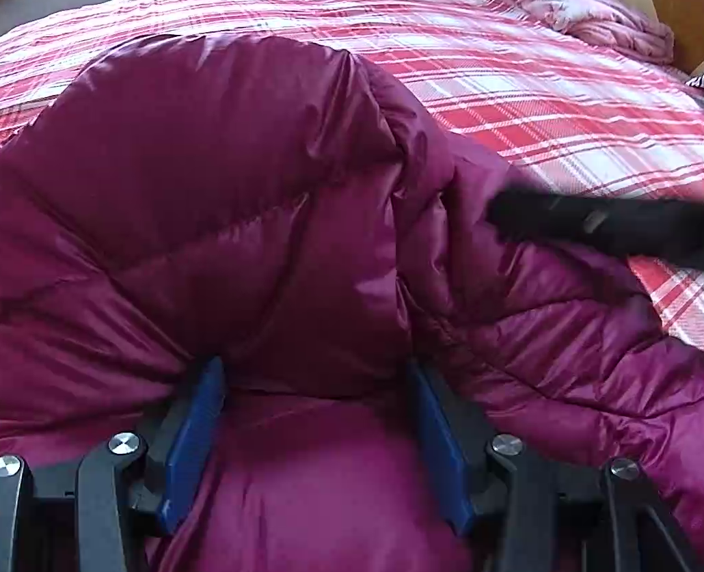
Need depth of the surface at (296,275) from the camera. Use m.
Roughly 0.110 m.

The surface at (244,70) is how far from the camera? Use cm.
Approximately 10.2 cm.

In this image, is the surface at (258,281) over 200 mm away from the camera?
no

